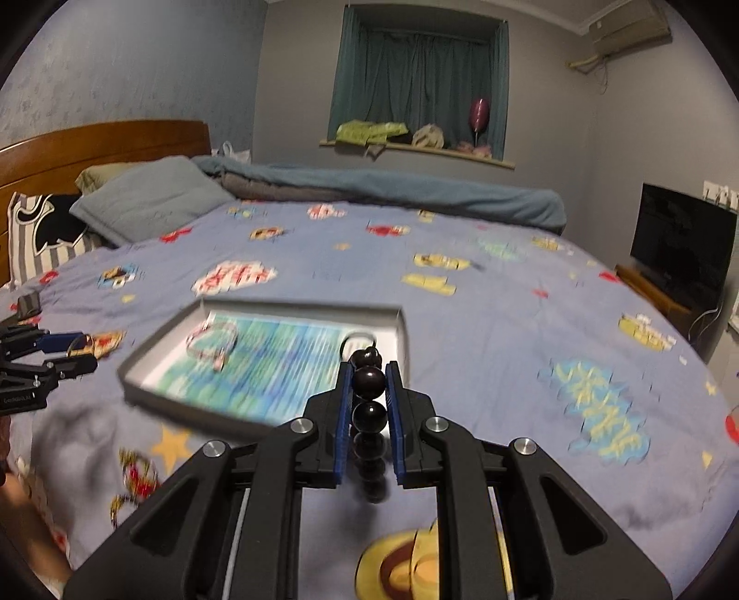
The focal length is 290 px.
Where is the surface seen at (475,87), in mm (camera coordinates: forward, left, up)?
(2054, -1080, 2127)

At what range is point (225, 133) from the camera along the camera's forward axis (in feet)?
5.601

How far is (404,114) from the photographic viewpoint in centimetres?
233.2

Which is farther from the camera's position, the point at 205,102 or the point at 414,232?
the point at 205,102

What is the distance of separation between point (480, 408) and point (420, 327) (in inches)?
5.84

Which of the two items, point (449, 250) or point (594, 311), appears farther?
point (449, 250)

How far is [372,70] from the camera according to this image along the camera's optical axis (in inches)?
83.54

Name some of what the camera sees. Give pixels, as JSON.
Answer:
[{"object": "TV", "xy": [684, 249]}, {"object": "wooden headboard", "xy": [93, 143]}, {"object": "black bead bracelet", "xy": [368, 416]}]

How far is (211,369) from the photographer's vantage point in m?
0.281

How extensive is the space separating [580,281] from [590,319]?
0.227 metres

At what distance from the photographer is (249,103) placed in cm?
186.3

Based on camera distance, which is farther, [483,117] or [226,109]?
[483,117]

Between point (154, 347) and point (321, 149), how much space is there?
2.290m

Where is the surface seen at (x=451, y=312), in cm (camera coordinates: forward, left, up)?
(40.8, -12.7, -1.5)

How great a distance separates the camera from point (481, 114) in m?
2.067

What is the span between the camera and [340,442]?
0.235 ft

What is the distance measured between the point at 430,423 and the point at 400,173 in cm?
128.0

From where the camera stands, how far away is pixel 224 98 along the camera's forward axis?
1.542 meters
